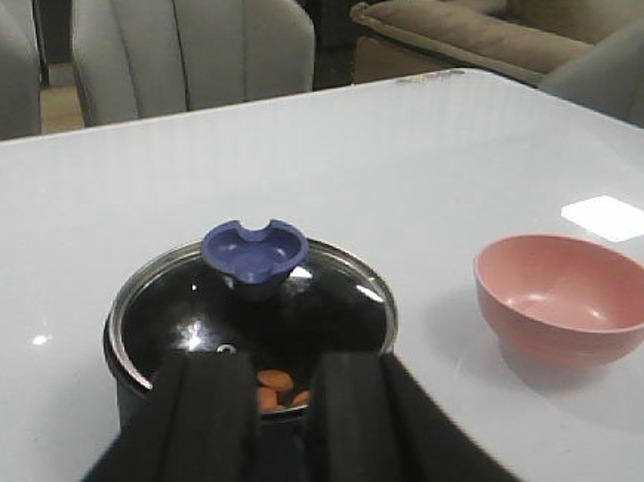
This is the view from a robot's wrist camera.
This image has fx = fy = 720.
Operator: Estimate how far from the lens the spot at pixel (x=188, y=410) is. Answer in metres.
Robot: I'd estimate 0.093 m.
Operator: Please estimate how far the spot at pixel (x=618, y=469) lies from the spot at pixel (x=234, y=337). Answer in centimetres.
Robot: About 25.3 cm, straight-line.
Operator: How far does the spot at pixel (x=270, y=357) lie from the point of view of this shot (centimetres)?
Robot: I'd estimate 47.3 cm.
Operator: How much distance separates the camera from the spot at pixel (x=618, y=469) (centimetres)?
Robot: Close to 46.4 cm.
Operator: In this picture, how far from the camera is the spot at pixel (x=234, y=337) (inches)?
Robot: I'd estimate 18.9 in.
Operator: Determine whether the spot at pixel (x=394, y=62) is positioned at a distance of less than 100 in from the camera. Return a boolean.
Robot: True
